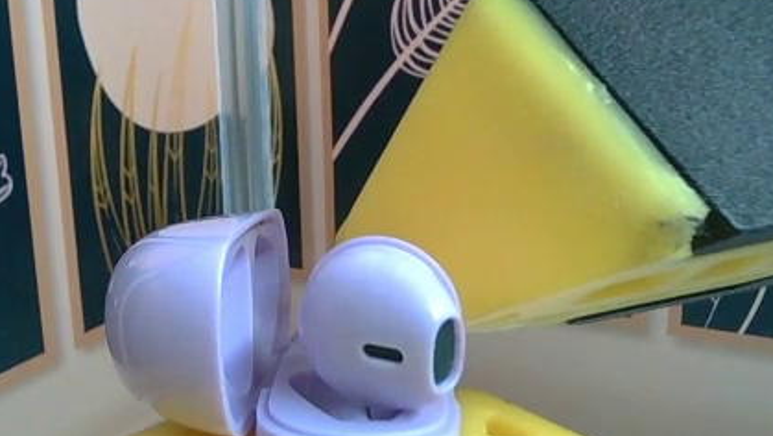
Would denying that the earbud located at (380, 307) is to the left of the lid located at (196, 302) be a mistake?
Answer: no
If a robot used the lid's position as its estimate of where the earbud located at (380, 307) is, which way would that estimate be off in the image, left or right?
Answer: left
